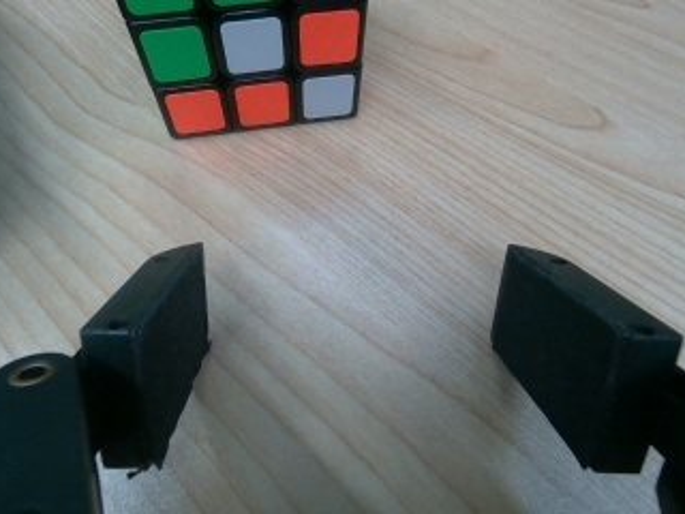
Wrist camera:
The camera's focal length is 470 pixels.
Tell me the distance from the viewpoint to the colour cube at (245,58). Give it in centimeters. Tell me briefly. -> About 11.3 centimeters from the camera.
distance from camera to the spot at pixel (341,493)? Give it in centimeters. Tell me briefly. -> 9.1 centimeters, roughly.
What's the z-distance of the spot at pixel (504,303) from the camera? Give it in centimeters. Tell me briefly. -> Close to 8.9 centimeters.
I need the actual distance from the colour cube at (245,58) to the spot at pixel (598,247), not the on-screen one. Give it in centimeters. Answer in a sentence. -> I get 10.0 centimeters.
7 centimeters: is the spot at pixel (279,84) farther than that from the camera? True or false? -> True.
